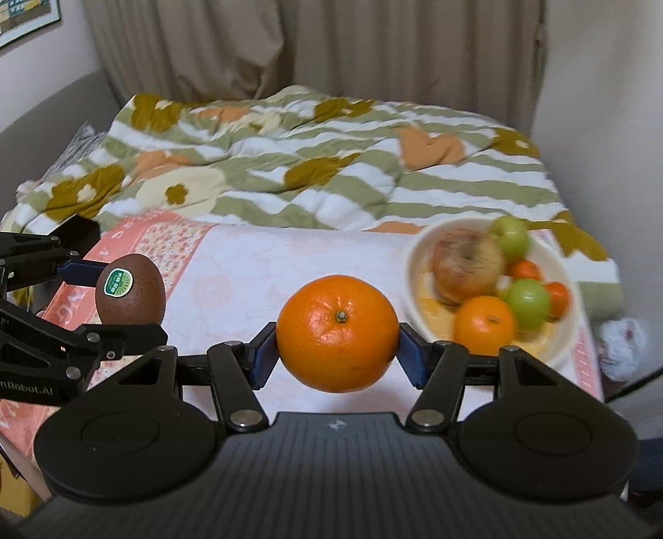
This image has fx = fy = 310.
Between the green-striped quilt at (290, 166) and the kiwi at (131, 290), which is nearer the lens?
the kiwi

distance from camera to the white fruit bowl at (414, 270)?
about 30.9 cm

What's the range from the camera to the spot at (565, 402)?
about 5.0 cm

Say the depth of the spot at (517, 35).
about 89.7 cm

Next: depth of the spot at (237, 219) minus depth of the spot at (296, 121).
about -36.1 cm

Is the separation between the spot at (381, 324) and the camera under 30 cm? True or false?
true

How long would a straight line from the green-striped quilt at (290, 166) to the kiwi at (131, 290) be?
about 72.3 cm

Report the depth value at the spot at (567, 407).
about 4.8 cm

